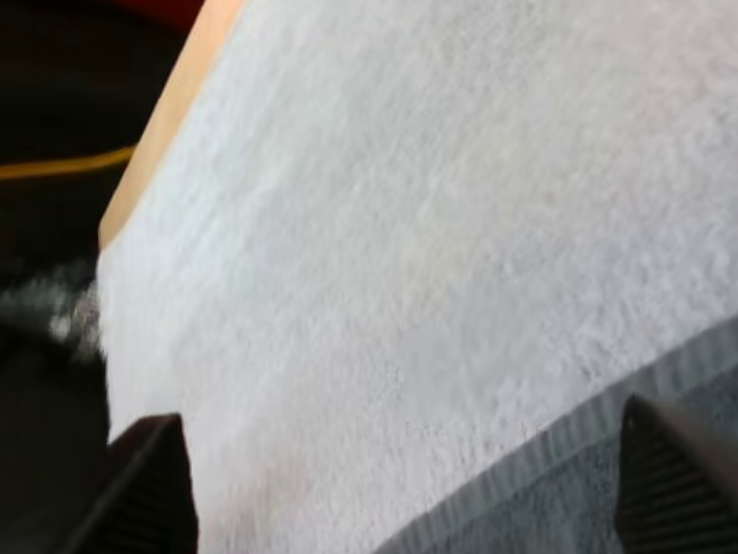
Query: Please report the distance between the lens and pixel column 548, row 260. Use cm.
Result: About 25.5 centimetres.
Query: Say whether pixel column 237, row 254 is located less than 100 centimetres from the camera that shot this. Return a boolean.
Result: True
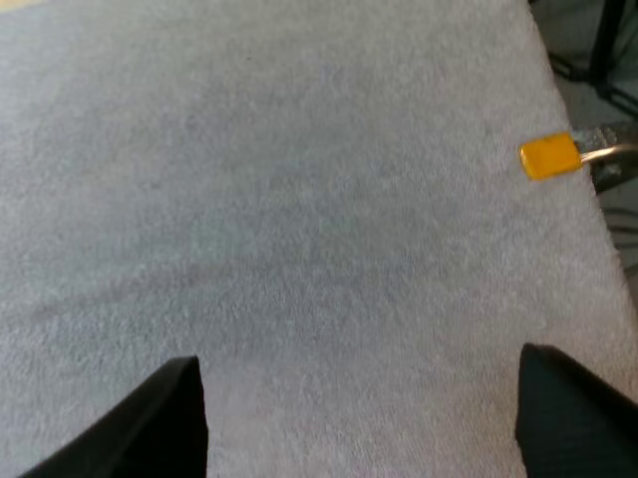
Query: Please report the distance between the lens and pixel column 107, row 134. Use cm.
Result: About 48.2 centimetres.
Query: Say whether pixel column 224, row 331 is located less than 50 centimetres from the camera that shot this. Return a boolean.
Result: True
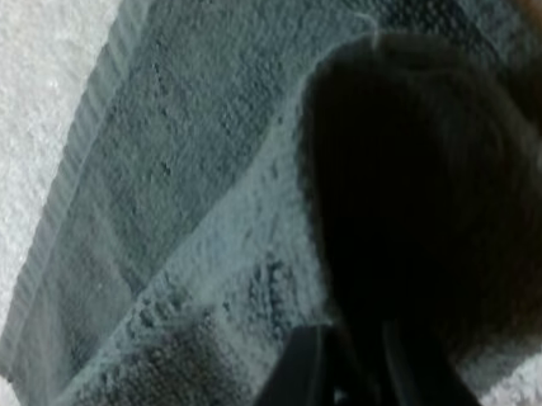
Query: Please report the distance between the lens and pixel column 145, row 215. Use cm.
Result: About 23.9 centimetres.
Query: Say whether pixel column 494, row 283 is located less than 5.7 centimetres from the camera that shot this. Return a boolean.
Result: False
